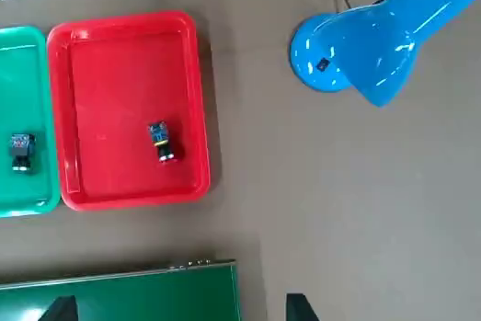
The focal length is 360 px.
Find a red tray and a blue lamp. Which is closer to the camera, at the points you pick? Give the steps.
Red tray: pixel (124, 73), depth ≈ 64.6 cm
Blue lamp: pixel (363, 48), depth ≈ 33.7 cm
Compare the depths: 33.7 < 64.6
Closer to the camera: blue lamp
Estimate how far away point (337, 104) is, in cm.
63.8
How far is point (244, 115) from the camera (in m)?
0.643
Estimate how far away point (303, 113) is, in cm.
64.0
